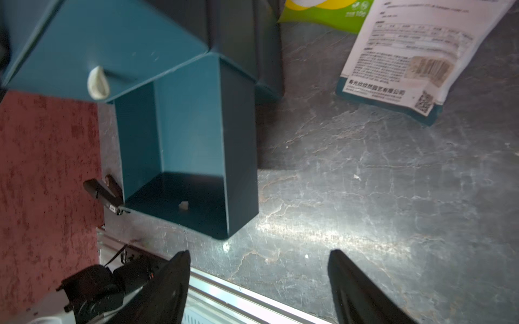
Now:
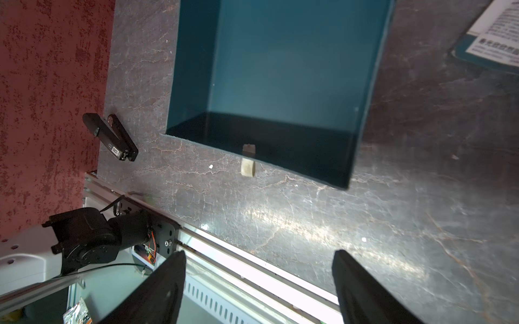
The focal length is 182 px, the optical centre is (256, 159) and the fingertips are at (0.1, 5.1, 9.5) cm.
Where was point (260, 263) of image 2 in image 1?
[236, 288]
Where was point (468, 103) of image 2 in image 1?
[355, 130]
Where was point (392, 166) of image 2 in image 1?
[314, 191]
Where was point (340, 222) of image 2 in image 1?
[287, 244]
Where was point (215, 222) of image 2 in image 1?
[198, 257]
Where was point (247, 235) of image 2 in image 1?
[223, 265]
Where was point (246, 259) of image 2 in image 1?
[226, 286]
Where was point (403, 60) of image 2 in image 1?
[304, 101]
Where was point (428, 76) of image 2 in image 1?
[323, 112]
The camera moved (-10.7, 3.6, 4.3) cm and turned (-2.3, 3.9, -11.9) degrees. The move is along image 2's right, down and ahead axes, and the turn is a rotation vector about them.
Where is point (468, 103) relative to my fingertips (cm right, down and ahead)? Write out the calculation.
Match in image 1: (355, 130)
Lens distortion: small
Corrected for the turn = (355, 130) rotated by (2.3, -3.9, 11.9) degrees = (344, 143)
Shift in x = 344 - 468 = -124 px
Pixels from centre = 344 - 256 = 88 px
Depth = (focal length * move right - pixels from centre * move ahead) / shift = (182 * (-10.7) - 88 * 4.3) / (-124) = (-1947.4 - 378.4) / (-124) = -2325.8 / (-124) = 18.8 cm
Right of the camera: about 22.0 cm
Down from the camera: about -5.4 cm
Offset = (right, down, depth) - fingertips = (22.0, -5.4, 18.8) - (0.1, 5.1, 9.5) = (21.9, -10.5, 9.3) cm
Between the fingers? no
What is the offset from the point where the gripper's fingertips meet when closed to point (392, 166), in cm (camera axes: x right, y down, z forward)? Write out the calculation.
Match in image 1: (314, 191)
Lens distortion: small
Corrected for the turn = (314, 191) rotated by (2.3, -3.9, 11.9) degrees = (293, 193)
Shift in x = 293 - 392 = -99 px
Pixels from centre = 293 - 256 = 37 px
Depth = (focal length * move right - pixels from centre * move ahead) / shift = (182 * (-10.7) - 37 * 4.3) / (-99) = (-1947.4 - 159.1) / (-99) = -2106.5 / (-99) = 21.3 cm
Right of the camera = (x - centre x) * depth / focal length = (392 - 256) * 21.3 / 182 = 15.9 cm
Down from the camera = (y - centre y) * depth / focal length = (166 - 159) * 21.3 / 182 = 0.8 cm
Offset = (right, down, depth) - fingertips = (15.9, 0.8, 21.3) - (0.1, 5.1, 9.5) = (15.8, -4.3, 11.8) cm
Between the fingers? no
